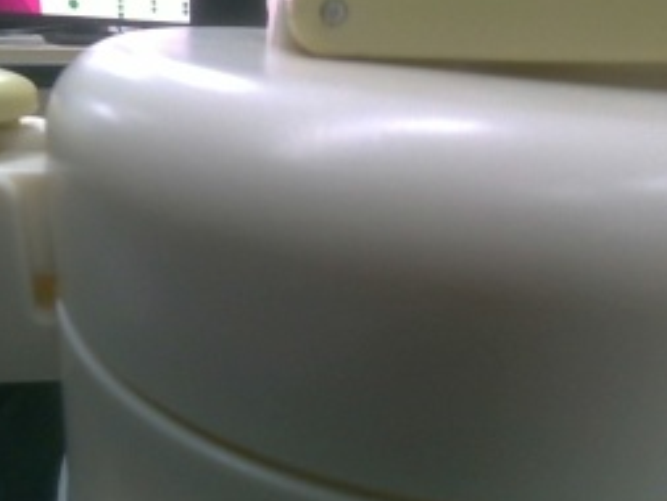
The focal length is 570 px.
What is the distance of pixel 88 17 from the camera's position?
132.6 cm

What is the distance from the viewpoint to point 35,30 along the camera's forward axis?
4.260 feet

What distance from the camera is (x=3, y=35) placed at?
4.188 ft

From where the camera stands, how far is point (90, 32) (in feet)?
4.413

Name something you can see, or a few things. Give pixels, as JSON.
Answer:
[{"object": "pale yellow flip handle", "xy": [560, 11]}, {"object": "lid", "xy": [441, 259]}]
